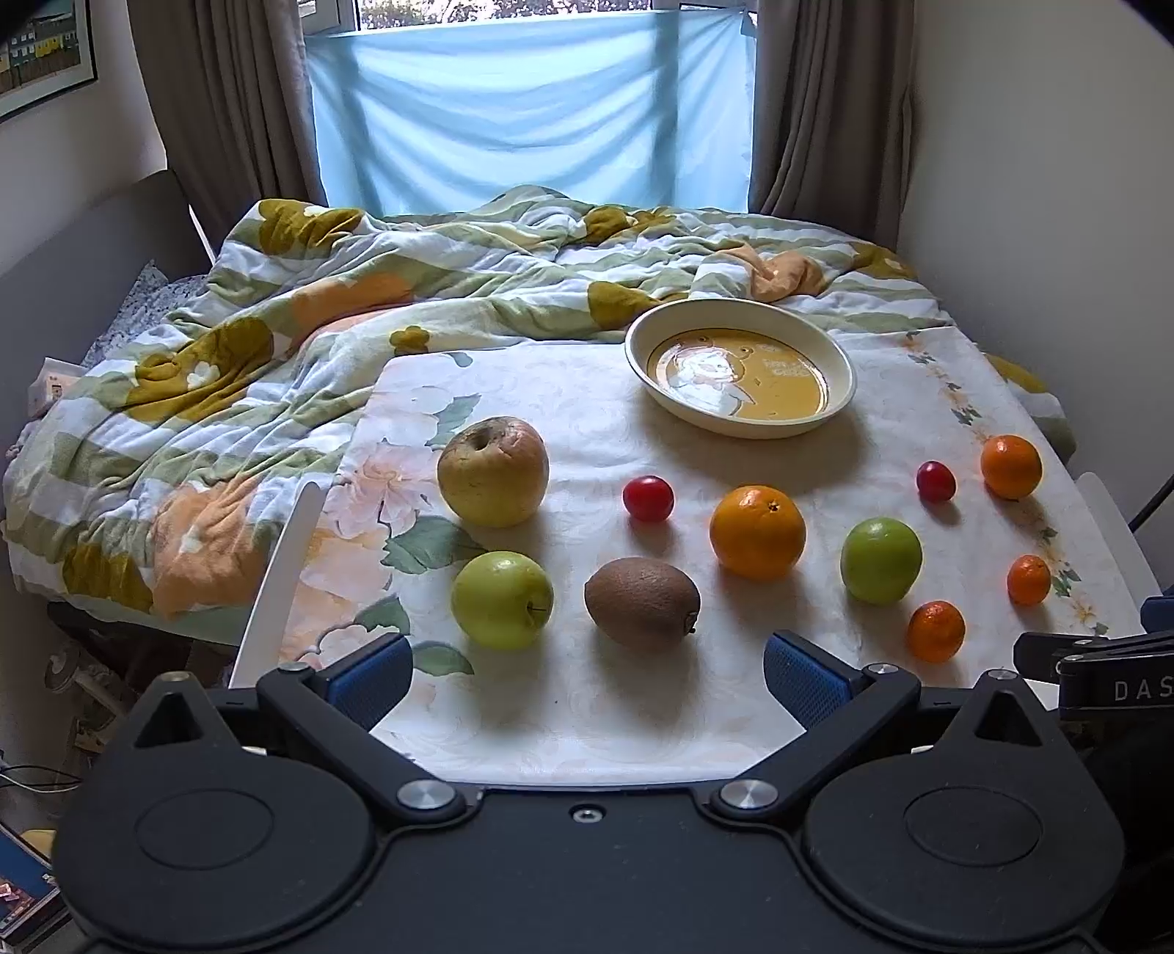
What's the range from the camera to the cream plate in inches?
approx. 17.6 in
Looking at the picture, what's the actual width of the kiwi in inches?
approx. 2.4 in
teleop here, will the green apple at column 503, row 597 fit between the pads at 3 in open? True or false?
true
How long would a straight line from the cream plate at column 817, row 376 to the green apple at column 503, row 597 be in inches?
approx. 13.5 in
